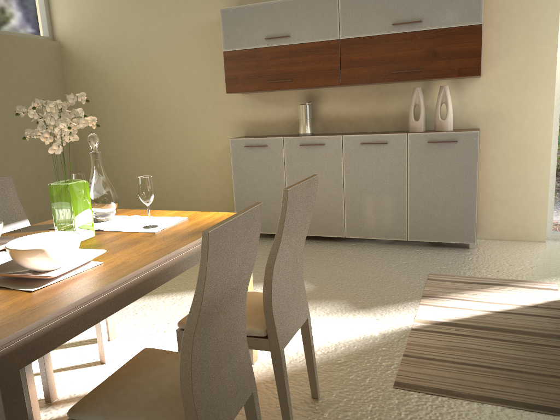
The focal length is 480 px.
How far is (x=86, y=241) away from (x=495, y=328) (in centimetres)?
222

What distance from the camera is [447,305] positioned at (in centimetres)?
309

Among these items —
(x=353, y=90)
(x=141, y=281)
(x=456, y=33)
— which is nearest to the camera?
(x=141, y=281)

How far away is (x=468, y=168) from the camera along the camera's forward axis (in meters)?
4.08

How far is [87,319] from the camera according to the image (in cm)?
142

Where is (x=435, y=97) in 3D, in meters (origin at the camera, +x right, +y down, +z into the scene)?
(1.41, -1.02, 4.38)

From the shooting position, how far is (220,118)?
5.22 m

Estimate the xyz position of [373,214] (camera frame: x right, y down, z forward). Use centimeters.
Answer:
(86, 4, 447)

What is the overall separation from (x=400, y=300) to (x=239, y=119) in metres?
2.77

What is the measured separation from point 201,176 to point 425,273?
110 inches

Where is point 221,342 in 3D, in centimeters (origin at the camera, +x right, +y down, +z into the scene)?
(-17, 38, 140)

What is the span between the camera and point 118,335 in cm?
293

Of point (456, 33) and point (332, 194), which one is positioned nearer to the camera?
point (456, 33)

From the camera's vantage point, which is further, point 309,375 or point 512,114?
point 512,114

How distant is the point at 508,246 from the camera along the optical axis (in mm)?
4228

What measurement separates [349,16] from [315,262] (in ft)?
7.02

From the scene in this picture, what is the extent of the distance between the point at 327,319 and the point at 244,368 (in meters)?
1.51

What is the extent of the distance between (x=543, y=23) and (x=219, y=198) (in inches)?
138

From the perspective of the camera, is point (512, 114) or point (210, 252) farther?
point (512, 114)

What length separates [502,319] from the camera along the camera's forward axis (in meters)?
2.86

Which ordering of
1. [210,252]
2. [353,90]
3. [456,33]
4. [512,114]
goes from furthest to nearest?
[353,90]
[512,114]
[456,33]
[210,252]

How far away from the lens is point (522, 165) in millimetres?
4234

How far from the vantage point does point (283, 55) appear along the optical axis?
14.7ft
